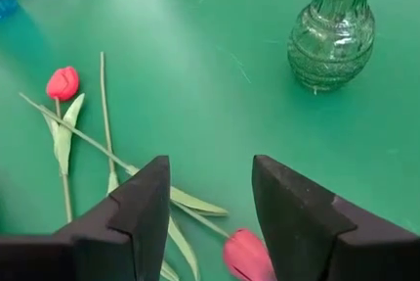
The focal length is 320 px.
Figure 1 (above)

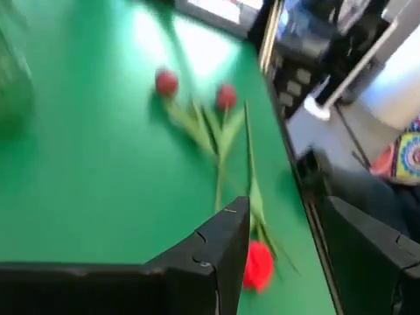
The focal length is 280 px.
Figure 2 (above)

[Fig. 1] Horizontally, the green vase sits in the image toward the right.
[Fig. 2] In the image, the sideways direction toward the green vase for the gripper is left.
